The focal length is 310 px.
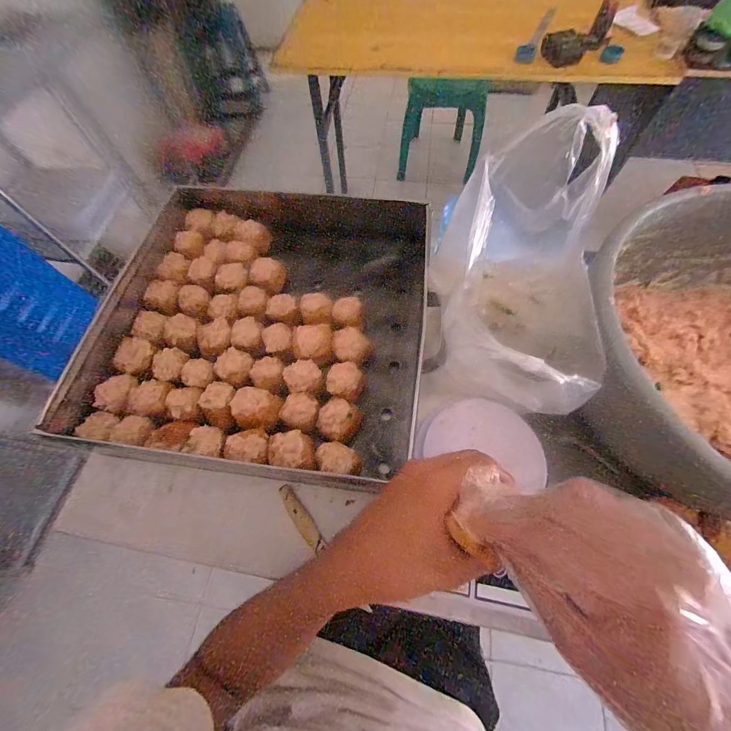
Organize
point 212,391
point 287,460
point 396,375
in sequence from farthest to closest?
1. point 396,375
2. point 212,391
3. point 287,460

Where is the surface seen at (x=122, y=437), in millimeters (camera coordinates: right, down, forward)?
(-280, 83, 361)

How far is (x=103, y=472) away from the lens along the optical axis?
383 mm

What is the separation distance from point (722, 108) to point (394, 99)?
1.383 meters

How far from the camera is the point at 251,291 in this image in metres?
0.456

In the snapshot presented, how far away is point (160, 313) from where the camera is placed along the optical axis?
16.95 inches

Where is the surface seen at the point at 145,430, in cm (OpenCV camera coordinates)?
(-25.4, 7.5, 36.4)

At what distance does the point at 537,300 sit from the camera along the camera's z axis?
43.5cm

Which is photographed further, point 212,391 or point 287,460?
point 212,391

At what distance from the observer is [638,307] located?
1.313ft

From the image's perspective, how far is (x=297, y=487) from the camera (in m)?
0.381

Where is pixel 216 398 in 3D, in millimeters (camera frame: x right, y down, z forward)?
(-178, 40, 377)

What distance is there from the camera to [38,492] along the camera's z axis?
35.1 centimetres

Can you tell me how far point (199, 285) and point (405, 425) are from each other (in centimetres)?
34.9

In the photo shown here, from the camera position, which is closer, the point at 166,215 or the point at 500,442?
the point at 500,442

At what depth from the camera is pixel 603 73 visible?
3.150ft

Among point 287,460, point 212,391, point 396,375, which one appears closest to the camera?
point 287,460

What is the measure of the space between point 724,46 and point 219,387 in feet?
4.862

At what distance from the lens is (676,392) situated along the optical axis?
0.331 m

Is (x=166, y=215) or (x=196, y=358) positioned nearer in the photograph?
(x=196, y=358)

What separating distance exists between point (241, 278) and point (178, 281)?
0.299 feet

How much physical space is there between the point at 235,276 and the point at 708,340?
2.028 feet

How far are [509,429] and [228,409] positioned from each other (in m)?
0.335
